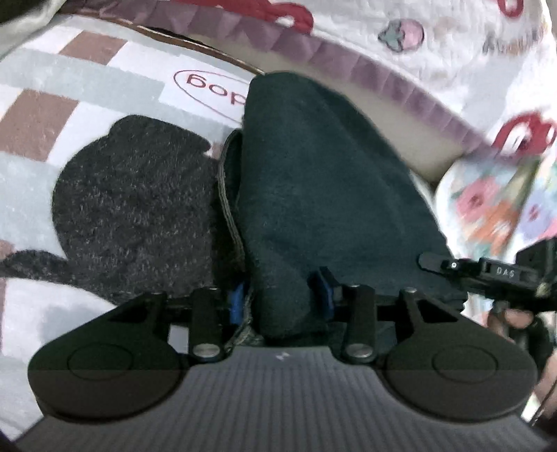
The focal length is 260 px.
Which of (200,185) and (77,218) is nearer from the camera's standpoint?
(77,218)

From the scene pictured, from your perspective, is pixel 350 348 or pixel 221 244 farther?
pixel 221 244

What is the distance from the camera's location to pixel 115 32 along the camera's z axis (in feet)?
0.706

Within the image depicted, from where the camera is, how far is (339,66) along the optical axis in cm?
33.2

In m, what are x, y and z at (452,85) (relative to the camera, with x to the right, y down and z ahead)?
(0.305, -0.234, 0.344)

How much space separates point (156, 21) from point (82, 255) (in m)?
0.312

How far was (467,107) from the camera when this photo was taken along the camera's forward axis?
374mm

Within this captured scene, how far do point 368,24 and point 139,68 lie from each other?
30.2cm

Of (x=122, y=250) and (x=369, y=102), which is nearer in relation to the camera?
(x=122, y=250)

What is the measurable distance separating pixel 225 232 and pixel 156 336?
0.454ft

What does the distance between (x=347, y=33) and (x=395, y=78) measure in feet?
0.367

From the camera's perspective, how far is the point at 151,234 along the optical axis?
0.532ft

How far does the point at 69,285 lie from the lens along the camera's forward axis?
0.370ft

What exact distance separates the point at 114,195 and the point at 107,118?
7.8cm

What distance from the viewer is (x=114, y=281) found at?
0.436 ft

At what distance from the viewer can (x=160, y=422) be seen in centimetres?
3.5

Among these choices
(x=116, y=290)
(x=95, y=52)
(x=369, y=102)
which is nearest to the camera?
(x=116, y=290)

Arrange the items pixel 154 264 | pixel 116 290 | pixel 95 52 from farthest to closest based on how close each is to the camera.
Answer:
pixel 95 52
pixel 154 264
pixel 116 290

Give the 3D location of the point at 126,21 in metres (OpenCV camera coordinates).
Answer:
(-0.210, -0.265, 0.228)

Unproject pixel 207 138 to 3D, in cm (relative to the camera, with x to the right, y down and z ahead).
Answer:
(-7.0, -7.4, 23.1)

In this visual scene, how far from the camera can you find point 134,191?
0.546 ft

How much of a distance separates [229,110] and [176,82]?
0.226 feet

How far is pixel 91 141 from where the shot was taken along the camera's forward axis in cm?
15.7
